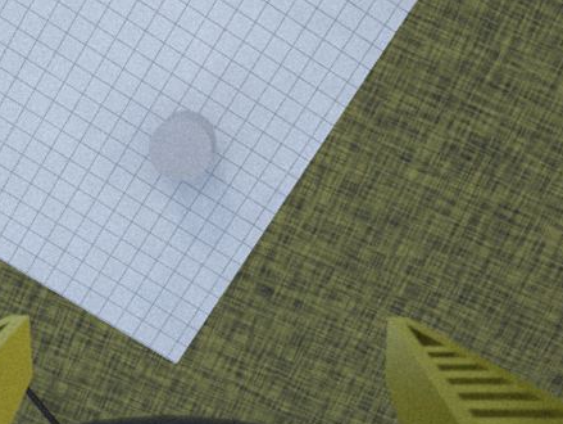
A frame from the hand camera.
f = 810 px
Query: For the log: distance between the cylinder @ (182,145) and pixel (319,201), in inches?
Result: roughly 3.0in
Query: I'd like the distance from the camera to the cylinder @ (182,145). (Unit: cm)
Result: roughly 34.2cm
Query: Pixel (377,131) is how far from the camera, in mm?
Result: roughly 374mm
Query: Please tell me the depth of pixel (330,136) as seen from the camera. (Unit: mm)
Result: roughly 375mm
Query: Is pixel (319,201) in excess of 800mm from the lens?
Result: no
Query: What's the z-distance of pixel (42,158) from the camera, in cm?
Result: roughly 37.4cm
